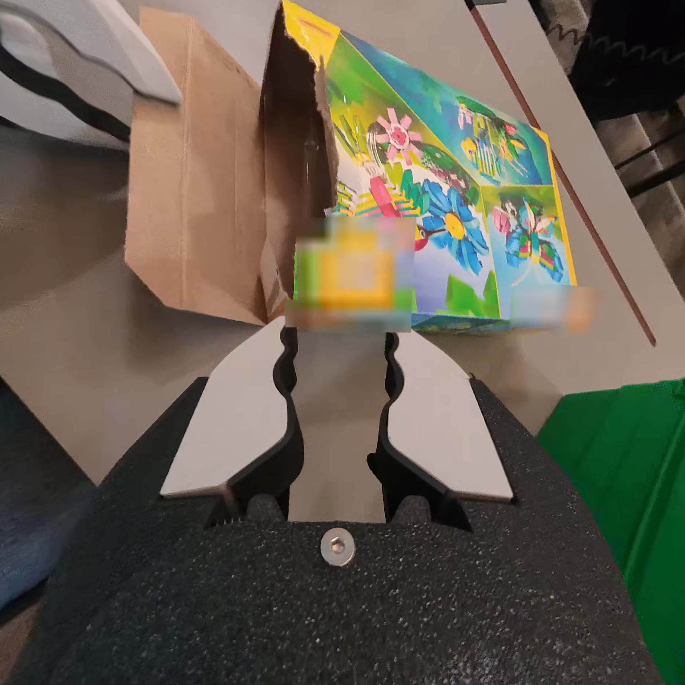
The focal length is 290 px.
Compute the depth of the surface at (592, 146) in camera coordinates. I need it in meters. Depth: 0.467 meters.
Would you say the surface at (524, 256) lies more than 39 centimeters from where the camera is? No
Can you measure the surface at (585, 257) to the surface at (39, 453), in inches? ~25.1 inches
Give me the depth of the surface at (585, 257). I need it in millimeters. It's about 397 millimeters away.
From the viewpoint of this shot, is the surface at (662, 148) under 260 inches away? Yes
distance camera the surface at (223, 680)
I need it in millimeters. Roughly 36 millimeters.
